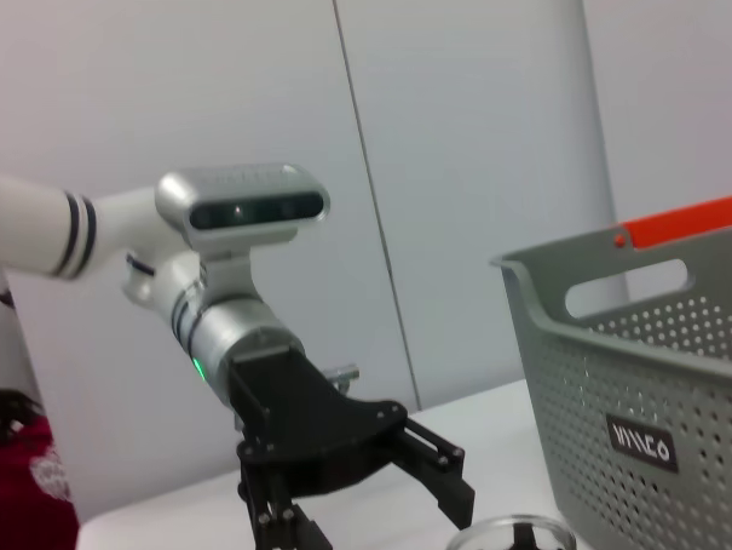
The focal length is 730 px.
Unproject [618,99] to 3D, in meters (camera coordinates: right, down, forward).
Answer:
(0.271, -0.188, 0.792)

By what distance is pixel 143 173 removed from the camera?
2.587ft

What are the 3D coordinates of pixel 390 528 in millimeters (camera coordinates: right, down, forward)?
(19, 200, 577)

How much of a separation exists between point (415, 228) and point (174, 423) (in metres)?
0.351

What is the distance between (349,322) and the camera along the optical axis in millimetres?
857

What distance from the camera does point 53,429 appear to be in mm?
794

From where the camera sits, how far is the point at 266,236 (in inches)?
17.83

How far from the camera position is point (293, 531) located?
13.21 inches

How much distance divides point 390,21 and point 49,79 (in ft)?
1.201

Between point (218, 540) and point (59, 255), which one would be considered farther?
point (218, 540)

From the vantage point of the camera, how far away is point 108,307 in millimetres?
792

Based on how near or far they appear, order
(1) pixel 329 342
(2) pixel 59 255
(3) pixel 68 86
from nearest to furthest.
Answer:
(2) pixel 59 255
(3) pixel 68 86
(1) pixel 329 342

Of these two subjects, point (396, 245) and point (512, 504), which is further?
point (396, 245)

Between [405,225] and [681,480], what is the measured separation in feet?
1.757

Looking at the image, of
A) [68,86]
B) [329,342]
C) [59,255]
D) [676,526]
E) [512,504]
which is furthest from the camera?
[329,342]

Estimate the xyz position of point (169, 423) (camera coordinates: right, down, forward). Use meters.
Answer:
(-0.217, 0.165, 0.817)

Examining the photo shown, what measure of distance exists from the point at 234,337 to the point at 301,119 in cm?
43.7

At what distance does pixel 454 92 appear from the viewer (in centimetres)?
85.0

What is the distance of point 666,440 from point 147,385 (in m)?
0.592

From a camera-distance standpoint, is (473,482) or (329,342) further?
(329,342)

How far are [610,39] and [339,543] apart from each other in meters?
0.573

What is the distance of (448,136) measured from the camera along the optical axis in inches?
33.67

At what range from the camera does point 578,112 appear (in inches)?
34.61
